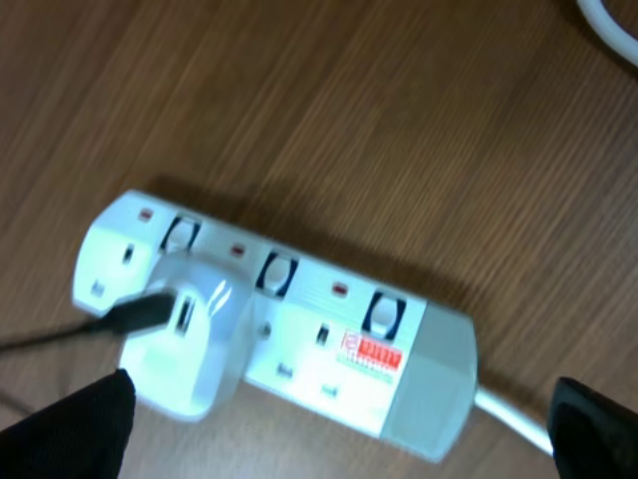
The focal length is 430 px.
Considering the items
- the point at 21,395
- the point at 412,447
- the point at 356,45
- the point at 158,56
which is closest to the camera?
the point at 412,447

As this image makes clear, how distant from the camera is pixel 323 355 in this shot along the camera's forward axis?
20.0 cm

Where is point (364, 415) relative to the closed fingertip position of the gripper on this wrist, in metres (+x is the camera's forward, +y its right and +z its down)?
(0.101, 0.016, 0.046)

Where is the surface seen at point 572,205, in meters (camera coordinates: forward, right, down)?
(0.197, 0.120, -0.016)

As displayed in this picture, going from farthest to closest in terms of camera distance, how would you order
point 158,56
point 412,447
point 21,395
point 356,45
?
point 21,395
point 158,56
point 356,45
point 412,447

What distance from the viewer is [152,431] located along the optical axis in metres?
0.253

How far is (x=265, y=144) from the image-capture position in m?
0.236

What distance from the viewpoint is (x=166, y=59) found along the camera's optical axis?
0.251 meters

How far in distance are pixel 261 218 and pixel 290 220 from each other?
0.017 metres

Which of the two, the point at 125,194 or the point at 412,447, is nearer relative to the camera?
the point at 412,447

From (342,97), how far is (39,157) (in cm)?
19.2

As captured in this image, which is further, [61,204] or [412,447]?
[61,204]

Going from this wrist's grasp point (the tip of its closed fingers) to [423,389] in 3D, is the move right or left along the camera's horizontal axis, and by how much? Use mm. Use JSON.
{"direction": "right", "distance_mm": 42}

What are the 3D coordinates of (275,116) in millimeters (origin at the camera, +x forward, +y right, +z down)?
(234, -23, -66)

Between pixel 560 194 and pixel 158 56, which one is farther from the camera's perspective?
pixel 158 56

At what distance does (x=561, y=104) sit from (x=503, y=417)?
149 millimetres

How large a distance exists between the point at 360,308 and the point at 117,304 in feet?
0.330

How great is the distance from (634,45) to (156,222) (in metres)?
0.244

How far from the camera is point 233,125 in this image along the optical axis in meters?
0.240

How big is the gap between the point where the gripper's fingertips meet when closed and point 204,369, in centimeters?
10.2

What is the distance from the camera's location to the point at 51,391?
0.888ft

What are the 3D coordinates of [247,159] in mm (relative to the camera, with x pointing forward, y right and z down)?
(238, -38, -44)

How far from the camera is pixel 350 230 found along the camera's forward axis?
22.4 centimetres

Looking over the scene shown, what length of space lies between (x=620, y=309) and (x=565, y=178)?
0.065 meters

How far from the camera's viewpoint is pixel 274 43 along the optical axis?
0.768 ft

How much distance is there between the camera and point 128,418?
3.75 inches

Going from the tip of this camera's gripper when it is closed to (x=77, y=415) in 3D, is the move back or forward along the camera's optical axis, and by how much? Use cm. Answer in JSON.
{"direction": "back", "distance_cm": 1.7}
